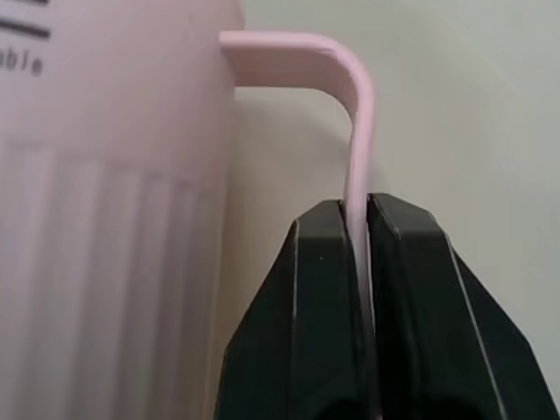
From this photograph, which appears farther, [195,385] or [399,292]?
[195,385]

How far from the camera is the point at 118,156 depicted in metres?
0.082

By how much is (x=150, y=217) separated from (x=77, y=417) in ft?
0.089

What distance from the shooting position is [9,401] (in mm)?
74

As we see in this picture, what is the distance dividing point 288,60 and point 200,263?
0.039m

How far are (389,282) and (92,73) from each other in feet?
0.163

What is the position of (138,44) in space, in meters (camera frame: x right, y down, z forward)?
(-0.021, -0.025, 0.086)

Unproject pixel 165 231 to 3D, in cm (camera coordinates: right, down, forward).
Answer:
(-1.6, 0.3, 8.5)

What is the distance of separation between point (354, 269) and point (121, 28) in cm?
4.9

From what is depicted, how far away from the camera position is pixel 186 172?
3.53 inches

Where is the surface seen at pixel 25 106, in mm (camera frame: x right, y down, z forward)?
(-33, -14, 77)

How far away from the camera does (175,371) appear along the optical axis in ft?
0.282

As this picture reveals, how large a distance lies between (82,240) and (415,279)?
4.3 cm

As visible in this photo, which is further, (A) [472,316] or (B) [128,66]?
(B) [128,66]

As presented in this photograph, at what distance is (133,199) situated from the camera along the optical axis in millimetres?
82

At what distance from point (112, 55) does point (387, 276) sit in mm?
50

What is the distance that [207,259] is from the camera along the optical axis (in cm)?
9.5

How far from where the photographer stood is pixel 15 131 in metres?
0.076

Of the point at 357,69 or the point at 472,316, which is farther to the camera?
the point at 357,69

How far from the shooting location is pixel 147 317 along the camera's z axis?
0.270ft

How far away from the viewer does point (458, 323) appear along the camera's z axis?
0.064 meters
